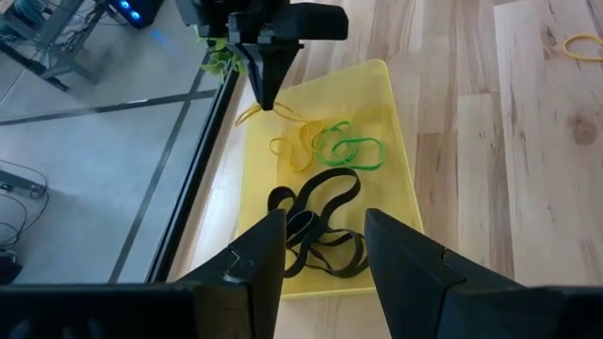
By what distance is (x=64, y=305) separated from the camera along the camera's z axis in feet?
0.11

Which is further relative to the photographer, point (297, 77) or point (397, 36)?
point (297, 77)

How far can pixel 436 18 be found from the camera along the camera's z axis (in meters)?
0.43

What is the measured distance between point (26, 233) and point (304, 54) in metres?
2.92

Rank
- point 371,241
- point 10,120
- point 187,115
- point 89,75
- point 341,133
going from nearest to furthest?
point 371,241, point 341,133, point 187,115, point 89,75, point 10,120

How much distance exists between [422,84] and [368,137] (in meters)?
0.10

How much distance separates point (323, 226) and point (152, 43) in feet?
10.74

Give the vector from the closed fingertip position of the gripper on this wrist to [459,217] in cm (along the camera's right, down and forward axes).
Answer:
(14.7, 2.6, 19.6)

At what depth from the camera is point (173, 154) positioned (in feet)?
6.69

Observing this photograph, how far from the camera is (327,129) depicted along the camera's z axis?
16.47 inches

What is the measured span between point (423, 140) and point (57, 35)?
366.5 cm

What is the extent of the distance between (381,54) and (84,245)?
91.07 inches

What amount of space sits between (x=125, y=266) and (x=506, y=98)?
6.584ft

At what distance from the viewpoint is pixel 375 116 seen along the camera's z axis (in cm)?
40.1

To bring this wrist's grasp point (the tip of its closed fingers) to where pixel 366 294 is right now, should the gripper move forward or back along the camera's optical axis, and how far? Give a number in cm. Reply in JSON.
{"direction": "forward", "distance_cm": 20.1}

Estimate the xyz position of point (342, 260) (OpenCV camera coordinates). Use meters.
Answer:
(0.042, 0.095, 0.330)

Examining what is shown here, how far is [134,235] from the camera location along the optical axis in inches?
72.74

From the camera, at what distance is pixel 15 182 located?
2424 millimetres

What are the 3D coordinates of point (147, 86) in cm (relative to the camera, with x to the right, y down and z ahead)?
(-134.7, -74.2, 261.1)

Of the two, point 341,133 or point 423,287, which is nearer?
point 423,287

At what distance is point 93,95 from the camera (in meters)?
2.97

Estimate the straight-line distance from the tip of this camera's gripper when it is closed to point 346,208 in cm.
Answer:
25.4

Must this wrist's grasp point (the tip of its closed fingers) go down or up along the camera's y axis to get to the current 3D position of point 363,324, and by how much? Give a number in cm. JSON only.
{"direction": "down", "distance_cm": 13.1}

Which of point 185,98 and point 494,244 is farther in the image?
point 185,98

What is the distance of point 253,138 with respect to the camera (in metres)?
0.41

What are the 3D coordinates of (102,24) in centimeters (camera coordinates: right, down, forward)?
(-240.5, -177.0, 359.8)

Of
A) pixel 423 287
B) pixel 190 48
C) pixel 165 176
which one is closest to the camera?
pixel 423 287
